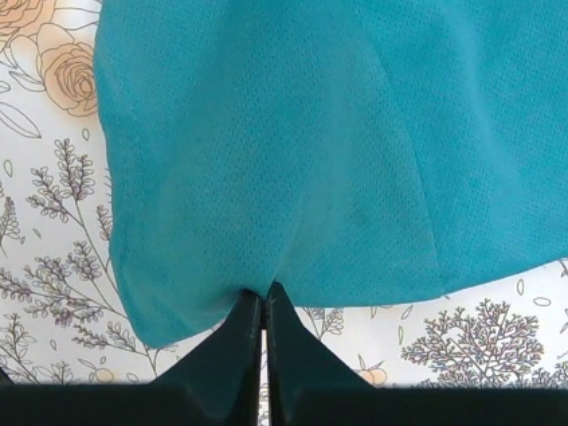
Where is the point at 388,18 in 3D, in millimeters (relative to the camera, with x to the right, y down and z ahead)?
(35, -64, 177)

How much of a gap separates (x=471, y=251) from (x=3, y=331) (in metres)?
0.211

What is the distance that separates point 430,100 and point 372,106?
0.020 m

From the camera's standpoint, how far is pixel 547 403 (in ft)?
0.109

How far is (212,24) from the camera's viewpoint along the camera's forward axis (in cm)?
17.6

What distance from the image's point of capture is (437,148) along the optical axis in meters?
0.193

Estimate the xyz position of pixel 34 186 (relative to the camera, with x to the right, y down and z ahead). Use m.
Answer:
(-0.101, -0.011, 0.210)

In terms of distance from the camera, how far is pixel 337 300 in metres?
0.222

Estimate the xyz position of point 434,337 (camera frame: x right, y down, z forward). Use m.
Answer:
(0.066, 0.055, 0.232)

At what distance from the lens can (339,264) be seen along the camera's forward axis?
21.1 cm

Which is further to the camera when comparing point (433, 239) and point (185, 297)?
point (433, 239)

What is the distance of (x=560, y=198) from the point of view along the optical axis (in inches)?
7.90

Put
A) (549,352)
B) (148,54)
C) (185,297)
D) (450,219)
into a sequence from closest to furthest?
(185,297)
(148,54)
(450,219)
(549,352)

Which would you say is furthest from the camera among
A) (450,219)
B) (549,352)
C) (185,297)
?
(549,352)

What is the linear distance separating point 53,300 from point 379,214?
14.8 cm

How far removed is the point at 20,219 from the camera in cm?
21.6

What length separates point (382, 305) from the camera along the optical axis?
0.742ft

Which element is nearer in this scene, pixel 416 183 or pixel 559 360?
pixel 416 183

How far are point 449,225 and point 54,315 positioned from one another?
17.6 cm

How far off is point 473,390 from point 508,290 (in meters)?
0.205

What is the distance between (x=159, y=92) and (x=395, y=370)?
15.7 centimetres

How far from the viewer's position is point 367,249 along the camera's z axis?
208 mm

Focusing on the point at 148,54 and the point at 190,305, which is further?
the point at 148,54
